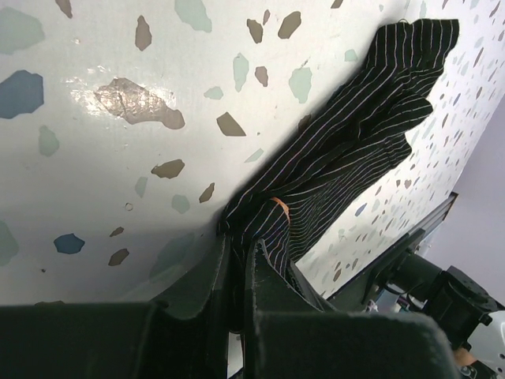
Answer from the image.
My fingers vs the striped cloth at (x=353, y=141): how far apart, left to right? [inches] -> right 2.5
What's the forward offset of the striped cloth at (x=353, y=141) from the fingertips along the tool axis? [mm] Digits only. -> 56
